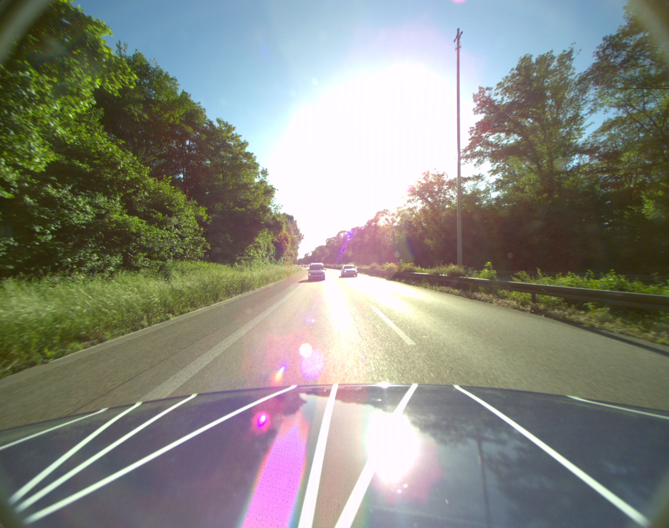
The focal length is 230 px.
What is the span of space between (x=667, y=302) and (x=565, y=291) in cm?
222

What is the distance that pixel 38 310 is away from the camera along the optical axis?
4838 mm

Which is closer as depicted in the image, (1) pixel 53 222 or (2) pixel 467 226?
(1) pixel 53 222

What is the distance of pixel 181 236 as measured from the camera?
557 inches

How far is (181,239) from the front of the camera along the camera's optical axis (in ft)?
47.2

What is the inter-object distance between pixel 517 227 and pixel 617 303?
28271 mm

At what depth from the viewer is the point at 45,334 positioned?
4.51 m

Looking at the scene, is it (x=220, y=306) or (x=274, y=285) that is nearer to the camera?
(x=220, y=306)

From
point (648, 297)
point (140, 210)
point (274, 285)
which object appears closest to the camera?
point (648, 297)

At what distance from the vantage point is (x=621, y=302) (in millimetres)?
6021

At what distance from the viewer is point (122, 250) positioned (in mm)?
10153

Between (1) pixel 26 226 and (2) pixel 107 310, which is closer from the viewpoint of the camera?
(2) pixel 107 310

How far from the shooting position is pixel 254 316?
8009mm

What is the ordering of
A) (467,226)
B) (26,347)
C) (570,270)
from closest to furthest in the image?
(26,347), (570,270), (467,226)

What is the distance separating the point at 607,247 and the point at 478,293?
67.4ft

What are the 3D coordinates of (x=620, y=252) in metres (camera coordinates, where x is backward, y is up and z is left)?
(-19.25, 1.15, -23.28)

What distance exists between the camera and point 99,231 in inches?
340

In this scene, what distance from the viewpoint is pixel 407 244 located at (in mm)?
60121

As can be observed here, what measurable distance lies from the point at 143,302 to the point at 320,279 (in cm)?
1700

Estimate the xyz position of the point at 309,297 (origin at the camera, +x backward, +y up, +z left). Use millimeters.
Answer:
(-12288, -1598, 1388)

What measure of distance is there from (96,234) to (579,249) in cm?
3553

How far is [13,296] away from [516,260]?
124 ft

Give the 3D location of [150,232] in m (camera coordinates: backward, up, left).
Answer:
(-10.47, 1.51, 8.25)
